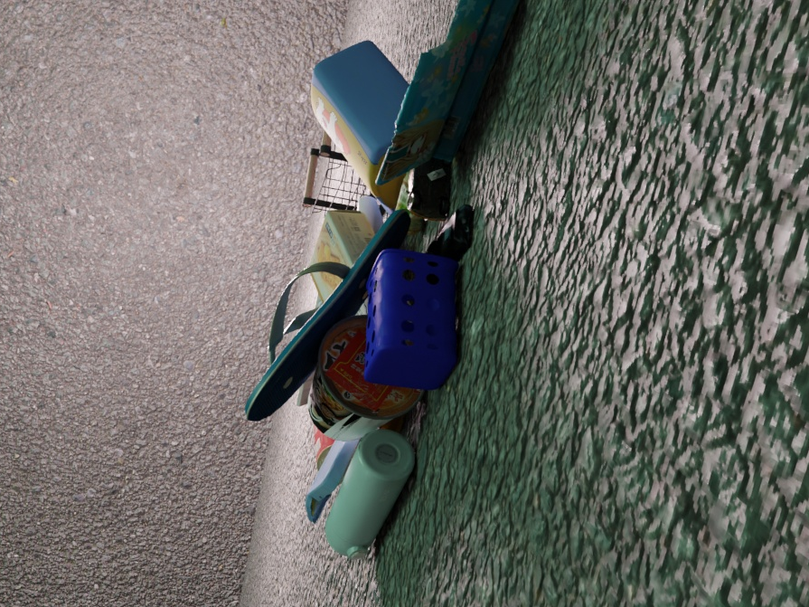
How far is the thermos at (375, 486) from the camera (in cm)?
96.5
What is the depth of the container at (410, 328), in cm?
83.8
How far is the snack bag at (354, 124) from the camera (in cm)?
112.3
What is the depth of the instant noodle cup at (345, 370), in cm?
93.9
